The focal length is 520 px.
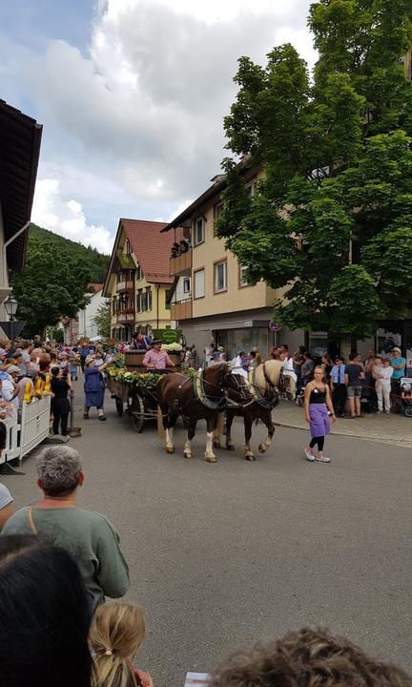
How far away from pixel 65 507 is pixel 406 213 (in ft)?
44.1

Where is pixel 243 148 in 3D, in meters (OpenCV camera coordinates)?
(1.20, -6.21, 16.42)

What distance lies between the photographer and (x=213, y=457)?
8.84 meters

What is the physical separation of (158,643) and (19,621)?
8.82 ft

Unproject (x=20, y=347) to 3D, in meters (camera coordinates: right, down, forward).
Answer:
(-5.93, 0.14, 16.48)

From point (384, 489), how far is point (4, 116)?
11314 millimetres

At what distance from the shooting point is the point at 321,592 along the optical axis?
13.4 feet

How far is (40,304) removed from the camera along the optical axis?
42500 mm

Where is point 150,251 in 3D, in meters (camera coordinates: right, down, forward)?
(-5.19, -8.57, 48.03)

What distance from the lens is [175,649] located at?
10.8 feet

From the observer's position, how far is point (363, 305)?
1380 centimetres

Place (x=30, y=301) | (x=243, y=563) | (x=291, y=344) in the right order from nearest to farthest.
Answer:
(x=243, y=563) → (x=291, y=344) → (x=30, y=301)

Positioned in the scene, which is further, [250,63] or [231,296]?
[231,296]

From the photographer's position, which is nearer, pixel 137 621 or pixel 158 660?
pixel 137 621

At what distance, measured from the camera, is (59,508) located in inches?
102

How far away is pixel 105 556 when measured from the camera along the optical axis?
2504 millimetres

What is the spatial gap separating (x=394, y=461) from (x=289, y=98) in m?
11.1

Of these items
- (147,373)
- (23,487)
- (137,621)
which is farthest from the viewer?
(147,373)

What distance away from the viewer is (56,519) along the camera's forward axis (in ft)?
8.23

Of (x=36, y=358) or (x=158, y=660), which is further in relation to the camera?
(x=36, y=358)

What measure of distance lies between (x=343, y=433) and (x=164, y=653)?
9429mm

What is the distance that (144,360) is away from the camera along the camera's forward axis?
12.2 m

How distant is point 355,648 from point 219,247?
89.1ft
